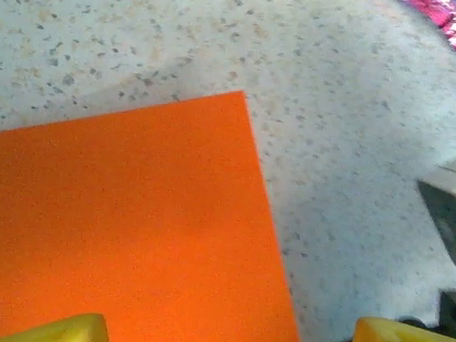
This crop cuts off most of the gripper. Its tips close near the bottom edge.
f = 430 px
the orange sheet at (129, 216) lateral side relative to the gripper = left
